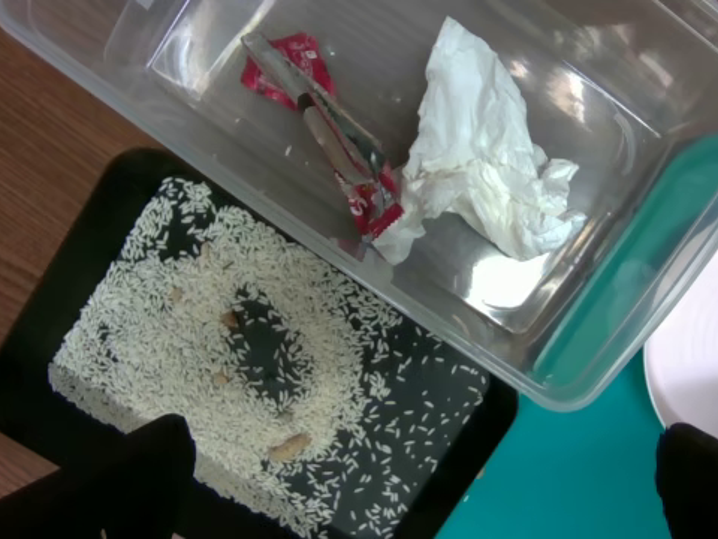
<question>How far is it, along the gripper's heading, from the fingertips to the black tray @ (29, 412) in millimetres? No need to be exact.</question>
<answer>156 millimeters</answer>
<question>quick check: the black tray left or right of the tool tip</question>
<answer>Left</answer>
